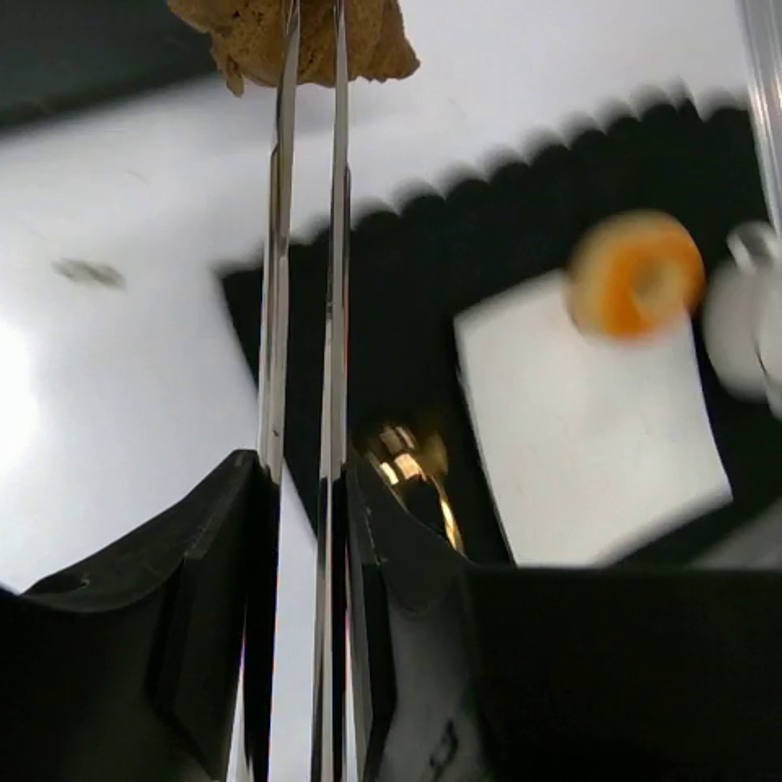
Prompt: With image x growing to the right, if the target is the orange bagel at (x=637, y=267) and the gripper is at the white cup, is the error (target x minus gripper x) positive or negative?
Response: Negative.

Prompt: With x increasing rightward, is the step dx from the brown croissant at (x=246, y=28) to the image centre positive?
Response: Yes.

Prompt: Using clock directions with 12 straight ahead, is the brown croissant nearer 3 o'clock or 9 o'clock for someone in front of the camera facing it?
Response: 3 o'clock.

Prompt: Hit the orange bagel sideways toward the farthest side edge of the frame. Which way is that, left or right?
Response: Left.

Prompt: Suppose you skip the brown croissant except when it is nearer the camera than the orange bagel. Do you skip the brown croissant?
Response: No.

